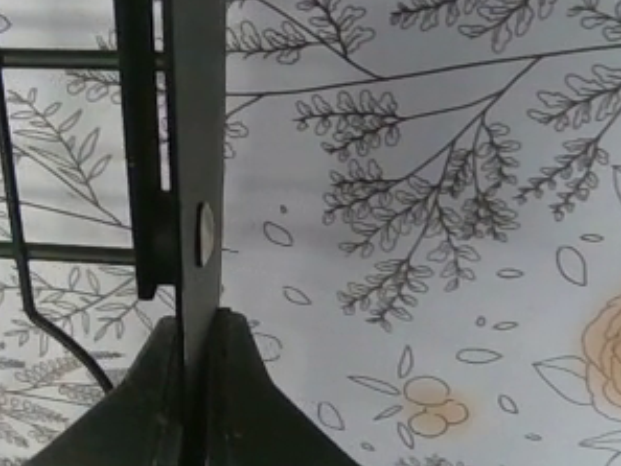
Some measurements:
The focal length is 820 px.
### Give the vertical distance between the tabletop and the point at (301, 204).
0.0 centimeters

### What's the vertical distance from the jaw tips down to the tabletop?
2.4 centimeters

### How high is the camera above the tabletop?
13.9 centimeters

